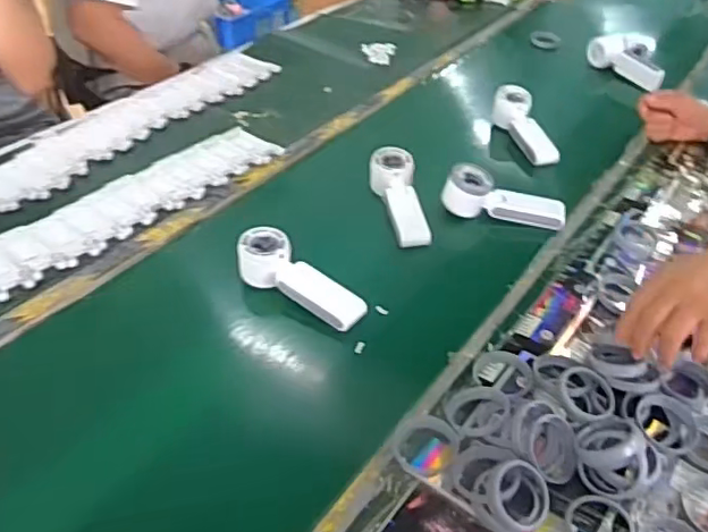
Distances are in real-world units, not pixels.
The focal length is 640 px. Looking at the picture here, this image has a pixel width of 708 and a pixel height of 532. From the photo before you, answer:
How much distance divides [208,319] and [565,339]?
0.403 metres

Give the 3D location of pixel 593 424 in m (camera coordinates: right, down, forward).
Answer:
(0.221, 0.146, 0.570)

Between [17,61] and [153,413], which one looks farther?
[17,61]

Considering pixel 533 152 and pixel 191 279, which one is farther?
pixel 533 152

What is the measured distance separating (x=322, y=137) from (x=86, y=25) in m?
0.511

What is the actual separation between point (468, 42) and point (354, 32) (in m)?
0.232

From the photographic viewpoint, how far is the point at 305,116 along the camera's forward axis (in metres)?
1.074

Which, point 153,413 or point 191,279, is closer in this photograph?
point 153,413

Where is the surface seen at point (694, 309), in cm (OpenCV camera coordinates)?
(30.3, 3.8, 54.6)

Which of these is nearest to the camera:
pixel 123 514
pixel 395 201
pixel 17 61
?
pixel 123 514

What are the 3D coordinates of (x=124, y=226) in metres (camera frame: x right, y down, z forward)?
(-0.289, -0.050, 0.840)

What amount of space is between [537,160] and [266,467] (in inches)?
23.35

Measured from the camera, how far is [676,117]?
0.969m

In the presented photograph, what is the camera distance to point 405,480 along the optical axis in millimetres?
560

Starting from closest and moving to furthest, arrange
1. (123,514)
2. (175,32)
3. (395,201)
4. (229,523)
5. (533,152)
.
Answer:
1. (123,514)
2. (229,523)
3. (395,201)
4. (533,152)
5. (175,32)

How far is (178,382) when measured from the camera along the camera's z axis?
2.311ft

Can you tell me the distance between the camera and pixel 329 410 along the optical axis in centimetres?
77.9

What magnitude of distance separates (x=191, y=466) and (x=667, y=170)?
78.5cm

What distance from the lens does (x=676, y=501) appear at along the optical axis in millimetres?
536

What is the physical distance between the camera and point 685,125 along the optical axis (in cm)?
97.5

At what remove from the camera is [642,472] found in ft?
1.726

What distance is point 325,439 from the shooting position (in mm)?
774

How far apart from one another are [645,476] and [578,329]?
0.655 ft
